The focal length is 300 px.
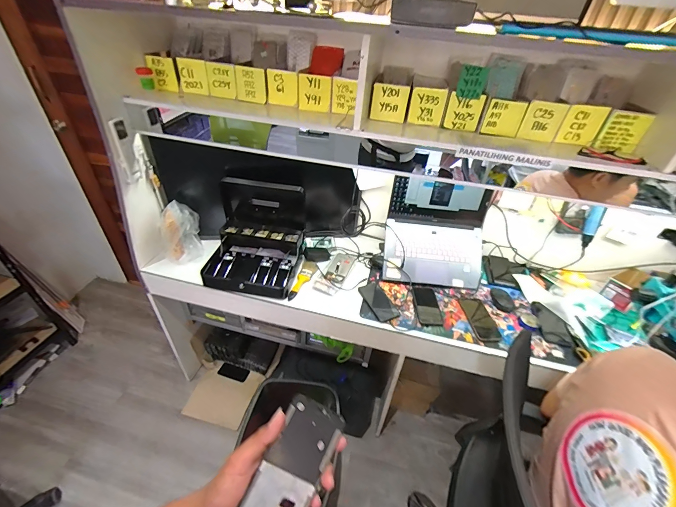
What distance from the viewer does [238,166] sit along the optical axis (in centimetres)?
111.5

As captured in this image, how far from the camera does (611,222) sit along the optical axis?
1014 mm

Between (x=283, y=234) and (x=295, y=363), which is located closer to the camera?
(x=283, y=234)

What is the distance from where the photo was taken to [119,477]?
116.2 cm

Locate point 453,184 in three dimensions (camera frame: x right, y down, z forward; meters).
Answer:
(0.400, -0.239, 1.052)

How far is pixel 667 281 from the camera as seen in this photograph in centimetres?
84.8

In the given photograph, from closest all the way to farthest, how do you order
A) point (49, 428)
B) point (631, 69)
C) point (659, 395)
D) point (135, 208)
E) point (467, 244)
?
point (659, 395) < point (631, 69) < point (135, 208) < point (467, 244) < point (49, 428)

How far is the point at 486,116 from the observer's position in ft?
2.56

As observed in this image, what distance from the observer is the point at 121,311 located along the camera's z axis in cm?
167.6

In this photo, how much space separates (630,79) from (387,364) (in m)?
1.15

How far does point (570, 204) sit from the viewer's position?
99.8cm

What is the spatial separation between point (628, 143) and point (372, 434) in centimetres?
142.9

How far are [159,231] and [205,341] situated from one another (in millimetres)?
678

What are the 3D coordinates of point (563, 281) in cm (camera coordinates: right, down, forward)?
(83.7, 10.5, 112.5)

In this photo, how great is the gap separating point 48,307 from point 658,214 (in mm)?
2427

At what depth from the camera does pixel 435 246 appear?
3.618 feet

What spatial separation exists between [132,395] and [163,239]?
85.9 cm

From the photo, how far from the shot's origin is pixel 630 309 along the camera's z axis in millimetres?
993

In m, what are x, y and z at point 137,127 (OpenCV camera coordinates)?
(-0.588, -0.369, 0.889)

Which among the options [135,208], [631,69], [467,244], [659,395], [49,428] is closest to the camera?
[659,395]

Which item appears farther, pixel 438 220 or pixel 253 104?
pixel 438 220

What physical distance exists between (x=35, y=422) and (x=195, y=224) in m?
1.10
